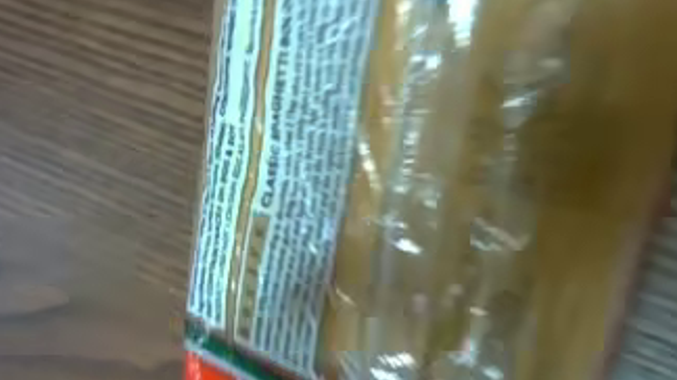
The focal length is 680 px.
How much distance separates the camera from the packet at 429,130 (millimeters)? 100
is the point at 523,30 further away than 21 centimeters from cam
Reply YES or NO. NO.
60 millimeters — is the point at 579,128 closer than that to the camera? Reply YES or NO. NO.
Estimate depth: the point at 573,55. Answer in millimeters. 89
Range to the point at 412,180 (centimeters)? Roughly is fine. 10
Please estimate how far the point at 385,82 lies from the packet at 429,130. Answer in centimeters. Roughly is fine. 1
